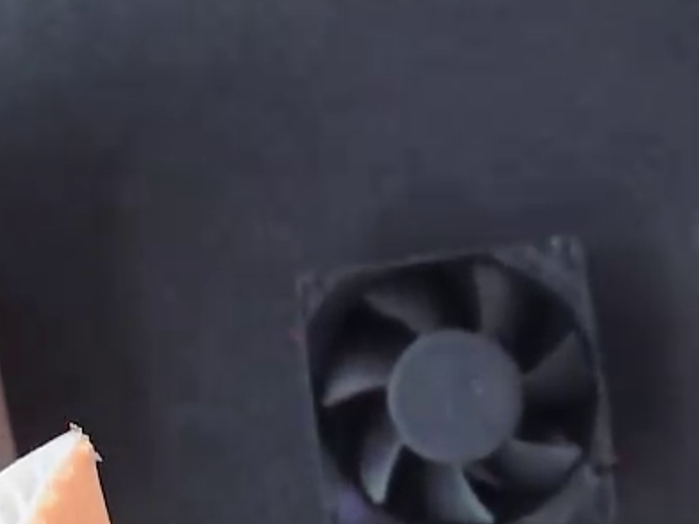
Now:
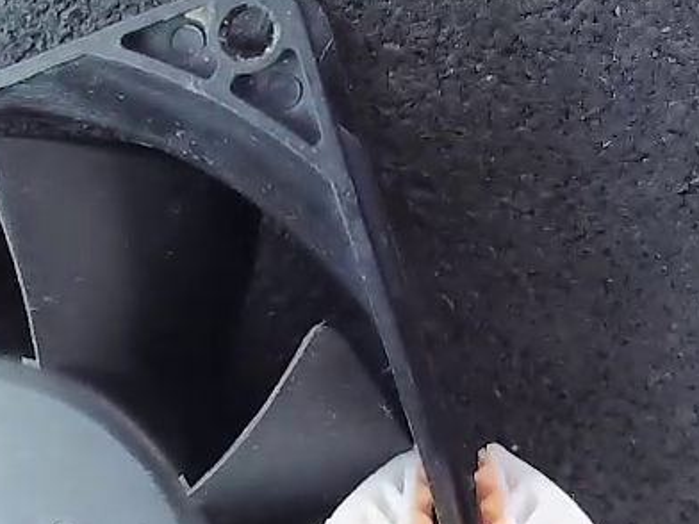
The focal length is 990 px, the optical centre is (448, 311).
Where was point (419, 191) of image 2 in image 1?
[613, 335]
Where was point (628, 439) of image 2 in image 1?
[686, 427]
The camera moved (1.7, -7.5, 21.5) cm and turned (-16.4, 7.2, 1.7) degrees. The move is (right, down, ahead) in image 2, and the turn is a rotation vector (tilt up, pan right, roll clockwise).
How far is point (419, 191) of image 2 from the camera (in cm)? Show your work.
Match in image 1: (613, 335)
Lens distortion: small
With the camera's turn undone = (613, 335) rotated by (16.4, -7.2, -1.7) degrees = (486, 44)
Disparity in y = 44 - 191 = -147 px
Pixels from centre = 44 - 311 = -267 px
Depth = (focal length * move down - pixels from centre * move ahead) / disparity = (990 * (-7.5) - (-267) * 21.5) / (-147) = (-7425 - (-5740.5)) / (-147) = -1684.5 / (-147) = 11.5 cm
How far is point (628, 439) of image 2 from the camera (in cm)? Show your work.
Match in image 1: (686, 427)
Lens distortion: too large to triangulate
Depth ≈ 12.5 cm
